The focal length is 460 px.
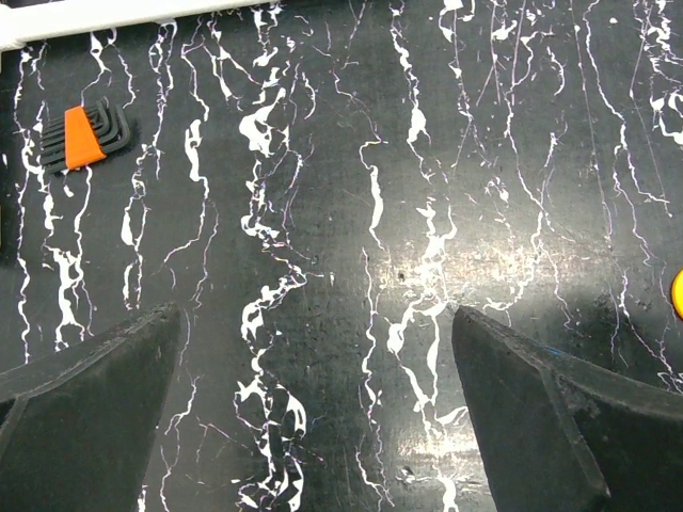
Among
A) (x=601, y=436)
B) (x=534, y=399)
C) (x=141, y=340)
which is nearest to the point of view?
(x=601, y=436)

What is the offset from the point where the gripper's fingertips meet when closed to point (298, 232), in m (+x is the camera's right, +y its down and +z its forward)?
(-0.024, -0.037, 0.201)

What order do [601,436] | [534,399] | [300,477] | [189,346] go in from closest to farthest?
1. [601,436]
2. [534,399]
3. [300,477]
4. [189,346]

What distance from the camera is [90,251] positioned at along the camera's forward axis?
36.0 centimetres

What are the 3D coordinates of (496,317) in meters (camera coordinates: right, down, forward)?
(0.109, 0.043, 0.329)

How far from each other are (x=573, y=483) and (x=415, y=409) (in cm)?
25.1

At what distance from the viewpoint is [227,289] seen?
0.346 m

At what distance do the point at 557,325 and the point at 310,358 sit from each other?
0.574 feet

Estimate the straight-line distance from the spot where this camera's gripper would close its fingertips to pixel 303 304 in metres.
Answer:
0.193

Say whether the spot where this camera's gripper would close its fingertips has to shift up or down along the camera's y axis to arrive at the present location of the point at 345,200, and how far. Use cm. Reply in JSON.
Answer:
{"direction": "up", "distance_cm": 6.1}

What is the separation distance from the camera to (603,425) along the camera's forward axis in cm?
7.2

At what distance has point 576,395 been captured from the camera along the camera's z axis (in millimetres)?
80

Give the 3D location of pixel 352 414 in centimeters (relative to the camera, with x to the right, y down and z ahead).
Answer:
(0.8, 11.2, 32.5)

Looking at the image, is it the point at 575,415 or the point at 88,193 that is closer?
the point at 575,415

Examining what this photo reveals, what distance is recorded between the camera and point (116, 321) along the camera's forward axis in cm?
34.8

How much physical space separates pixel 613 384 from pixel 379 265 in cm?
25.7

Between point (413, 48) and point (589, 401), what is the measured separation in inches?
13.69

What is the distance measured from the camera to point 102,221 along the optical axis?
1.191 ft

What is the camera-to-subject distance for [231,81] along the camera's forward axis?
0.376 m

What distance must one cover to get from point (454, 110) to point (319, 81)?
10.8cm

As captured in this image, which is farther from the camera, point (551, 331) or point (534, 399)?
point (551, 331)

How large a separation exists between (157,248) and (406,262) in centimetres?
19.2

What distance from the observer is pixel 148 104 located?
0.378m

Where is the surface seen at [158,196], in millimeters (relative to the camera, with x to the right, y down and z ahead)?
(-147, -47, 363)

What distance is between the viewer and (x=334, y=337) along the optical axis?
0.335 meters

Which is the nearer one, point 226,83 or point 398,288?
point 398,288

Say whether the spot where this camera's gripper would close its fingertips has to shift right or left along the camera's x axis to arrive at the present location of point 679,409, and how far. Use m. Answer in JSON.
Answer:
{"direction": "right", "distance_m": 0.059}
